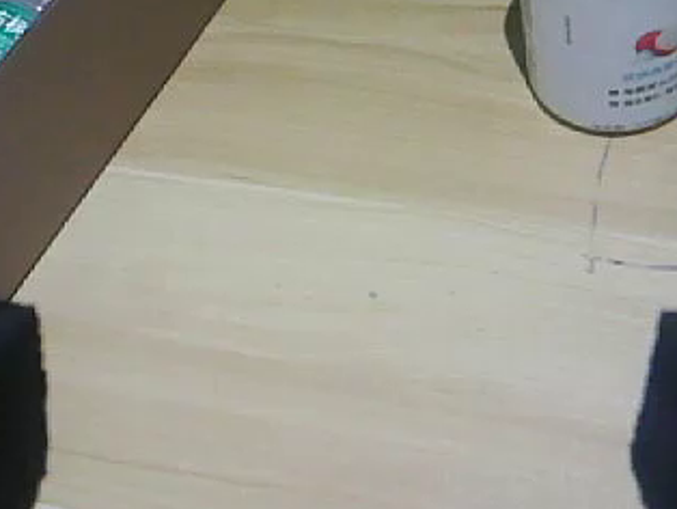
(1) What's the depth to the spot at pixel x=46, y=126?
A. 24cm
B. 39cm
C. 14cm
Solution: B.
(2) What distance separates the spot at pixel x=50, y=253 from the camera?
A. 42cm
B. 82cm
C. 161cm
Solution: A.
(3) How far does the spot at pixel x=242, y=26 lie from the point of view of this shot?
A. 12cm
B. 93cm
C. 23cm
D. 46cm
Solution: D.
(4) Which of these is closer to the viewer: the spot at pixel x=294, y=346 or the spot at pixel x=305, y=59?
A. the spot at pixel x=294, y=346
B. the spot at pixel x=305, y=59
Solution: A.
